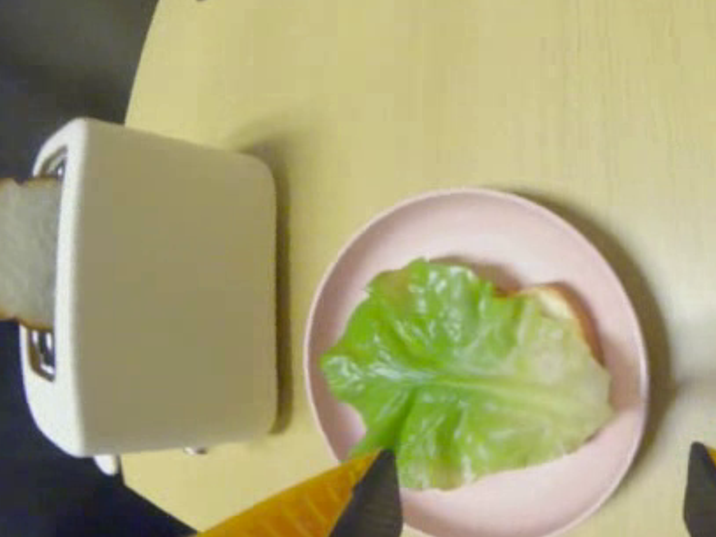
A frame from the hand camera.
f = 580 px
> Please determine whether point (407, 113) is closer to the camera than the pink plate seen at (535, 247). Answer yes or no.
No.
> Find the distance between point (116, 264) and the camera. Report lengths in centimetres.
32.8 cm.
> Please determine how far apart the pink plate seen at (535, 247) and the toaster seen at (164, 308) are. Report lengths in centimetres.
22.8 cm.
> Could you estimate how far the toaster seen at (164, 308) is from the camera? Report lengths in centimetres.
35.1 cm.
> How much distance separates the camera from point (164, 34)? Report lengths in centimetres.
65.2 cm.
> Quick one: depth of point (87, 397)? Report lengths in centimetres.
30.3 cm.
